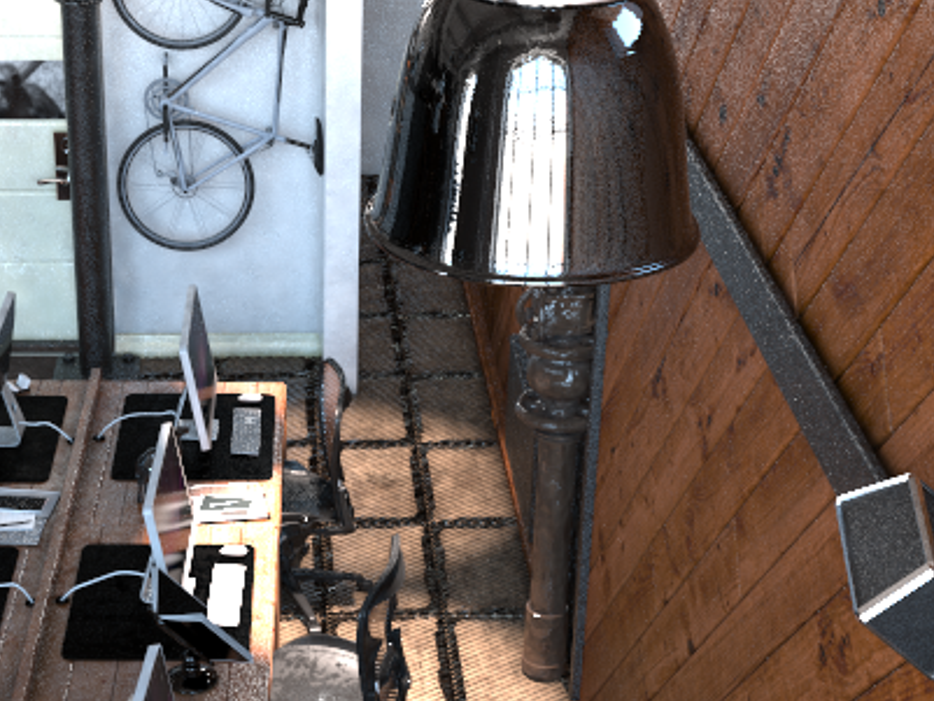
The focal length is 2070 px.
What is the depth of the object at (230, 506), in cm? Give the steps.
Opposite edges: (190, 503), (269, 500)
Physical size: about 32.1 cm
Size in pixels = sqrt((269 - 190)^2 + (503 - 500)^2) = 79 px
Distance = focal length * physical size / size in pixels = 2070 * 32.1 / 79 = 841.1 cm
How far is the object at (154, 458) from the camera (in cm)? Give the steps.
Opposite edges: (170, 420), (142, 511)
Physical size: about 39.4 cm
Size in pixels = sqrt((170 - 142)^2 + (511 - 420)^2) = 95 px
Distance = focal length * physical size / size in pixels = 2070 * 39.4 / 95 = 858.5 cm
